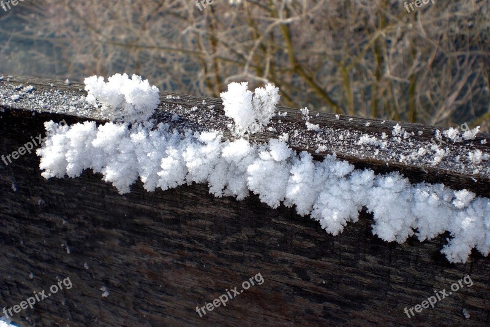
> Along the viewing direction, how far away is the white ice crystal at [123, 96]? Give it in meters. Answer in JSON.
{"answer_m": 0.337}
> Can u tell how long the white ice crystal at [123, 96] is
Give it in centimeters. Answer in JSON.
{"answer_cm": 4.5}
